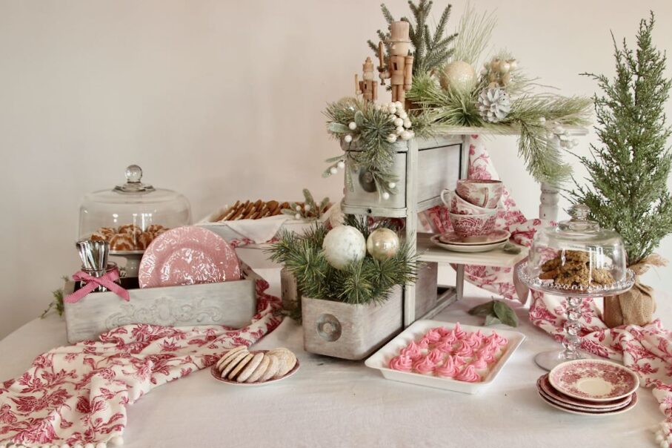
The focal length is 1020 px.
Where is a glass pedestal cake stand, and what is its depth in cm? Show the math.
Location: (571, 312)
Edge pixels: (538, 366), (626, 270)
Span in the image = √((626 - 538)² + (366 - 270)²) = 130 px
True span ≈ 21.4 cm
Depth = focal length · true span / span in the image = 1020 · 21.4 / 130 = 167.9 cm
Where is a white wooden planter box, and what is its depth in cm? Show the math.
Location: (162, 308)
Edge pixels: (65, 315), (255, 298)
Span in the image = √((255 - 65)² + (315 - 298)²) = 191 px
True span ≈ 34.0 cm
Depth = focal length · true span / span in the image = 1020 · 34.0 / 191 = 181.6 cm
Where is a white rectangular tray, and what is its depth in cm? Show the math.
Location: (435, 380)
Edge pixels: (367, 360), (510, 355)
Span in the image = √((510 - 367)² + (360 - 355)²) = 143 px
True span ≈ 23.5 cm
Depth = focal length · true span / span in the image = 1020 · 23.5 / 143 = 167.6 cm
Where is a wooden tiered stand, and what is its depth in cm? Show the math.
Location: (421, 196)
Edge pixels: (415, 139), (453, 301)
Span in the image = √((453 - 415)² + (301 - 139)²) = 166 px
True span ≈ 29.2 cm
Depth = focal length · true span / span in the image = 1020 · 29.2 / 166 = 179.4 cm
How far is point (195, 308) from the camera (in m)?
1.835
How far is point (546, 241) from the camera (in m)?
1.645
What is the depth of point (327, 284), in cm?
169.7
